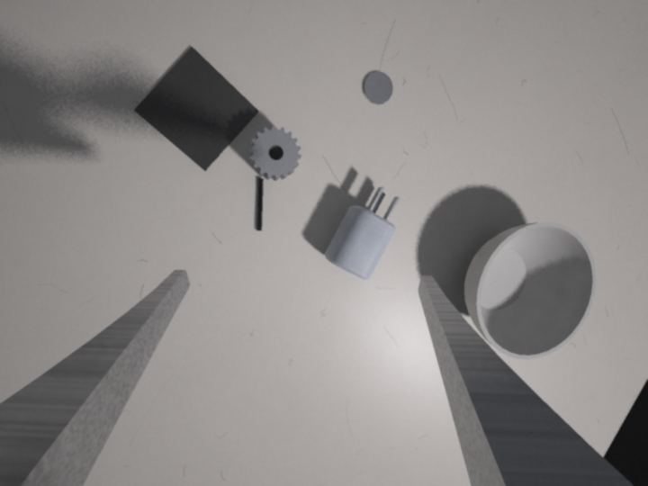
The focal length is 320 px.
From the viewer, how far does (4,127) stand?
0.170 m

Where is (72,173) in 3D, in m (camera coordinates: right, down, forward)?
(-0.143, -0.040, 0.180)

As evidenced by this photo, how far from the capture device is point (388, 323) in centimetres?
23.5

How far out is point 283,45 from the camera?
0.194m

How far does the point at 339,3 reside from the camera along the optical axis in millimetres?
197

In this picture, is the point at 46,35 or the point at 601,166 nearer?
the point at 46,35

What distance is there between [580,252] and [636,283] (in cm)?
12.3

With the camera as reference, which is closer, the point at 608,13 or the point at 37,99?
the point at 37,99

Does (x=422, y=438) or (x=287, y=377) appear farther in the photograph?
(x=422, y=438)

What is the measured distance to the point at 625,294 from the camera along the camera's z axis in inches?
11.07

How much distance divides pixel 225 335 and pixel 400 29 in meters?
0.233

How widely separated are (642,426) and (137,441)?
0.601 metres

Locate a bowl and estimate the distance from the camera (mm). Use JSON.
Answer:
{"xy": [531, 289], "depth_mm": 249}

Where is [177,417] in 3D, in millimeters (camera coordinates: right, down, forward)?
(-98, 117, 212)

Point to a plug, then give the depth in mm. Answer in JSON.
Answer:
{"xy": [362, 238], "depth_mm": 191}

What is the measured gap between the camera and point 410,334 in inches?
9.48

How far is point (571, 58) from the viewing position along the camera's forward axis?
237 millimetres

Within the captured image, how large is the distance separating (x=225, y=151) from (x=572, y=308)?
0.871 feet

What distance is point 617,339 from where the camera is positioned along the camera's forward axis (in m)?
0.287

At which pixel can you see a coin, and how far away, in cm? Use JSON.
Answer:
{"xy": [378, 87], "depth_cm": 20.7}

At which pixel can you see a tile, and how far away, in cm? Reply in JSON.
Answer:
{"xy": [197, 109], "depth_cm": 18.7}

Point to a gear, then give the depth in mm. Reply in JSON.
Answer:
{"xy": [277, 145], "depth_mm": 178}
